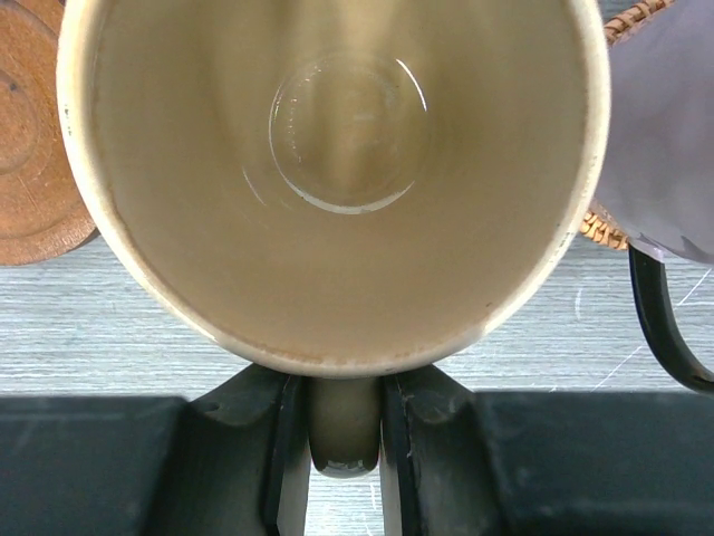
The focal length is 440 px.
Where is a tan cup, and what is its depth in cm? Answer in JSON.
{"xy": [343, 184], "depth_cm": 14.6}
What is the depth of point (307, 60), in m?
0.133
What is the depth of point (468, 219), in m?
0.103
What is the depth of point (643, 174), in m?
0.122
